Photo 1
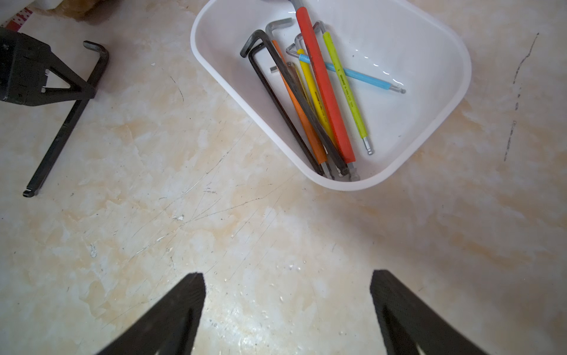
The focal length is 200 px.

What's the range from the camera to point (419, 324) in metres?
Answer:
0.069 metres
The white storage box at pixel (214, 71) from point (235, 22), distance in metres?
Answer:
0.098 metres
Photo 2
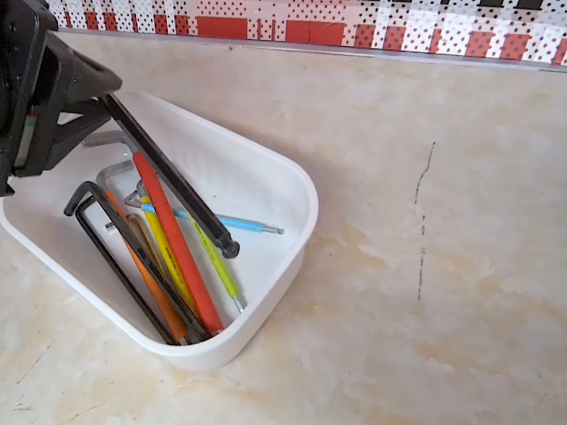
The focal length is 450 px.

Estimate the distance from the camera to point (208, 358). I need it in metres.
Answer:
0.294 metres
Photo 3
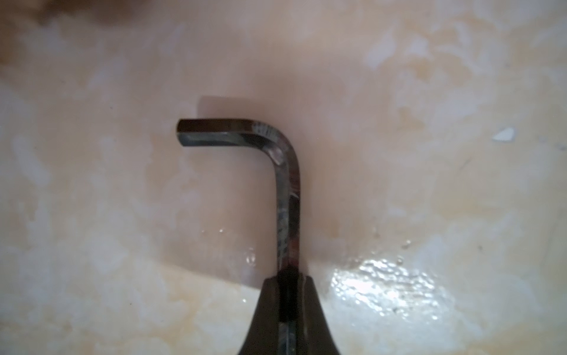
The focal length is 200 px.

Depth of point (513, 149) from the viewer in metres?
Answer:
0.077 metres
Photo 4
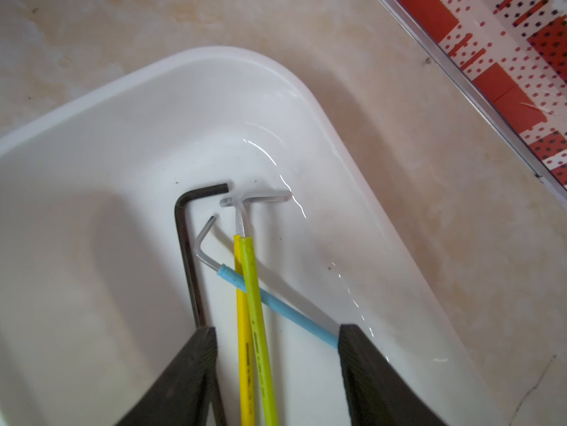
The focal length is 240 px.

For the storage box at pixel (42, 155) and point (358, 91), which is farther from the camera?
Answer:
point (358, 91)
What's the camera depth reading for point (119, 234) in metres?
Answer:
0.147 metres
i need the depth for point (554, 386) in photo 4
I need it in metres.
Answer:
0.198 metres
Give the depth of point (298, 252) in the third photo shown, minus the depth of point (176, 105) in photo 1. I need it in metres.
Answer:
-0.191 metres
